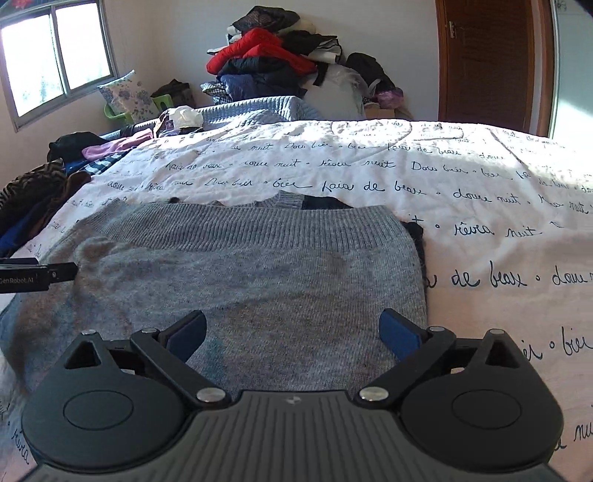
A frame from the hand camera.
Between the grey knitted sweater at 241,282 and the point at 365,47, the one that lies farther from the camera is the point at 365,47.
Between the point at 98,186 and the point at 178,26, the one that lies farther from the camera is the point at 178,26.
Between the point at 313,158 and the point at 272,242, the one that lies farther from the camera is the point at 313,158.
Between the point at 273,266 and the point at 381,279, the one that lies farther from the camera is the point at 273,266.
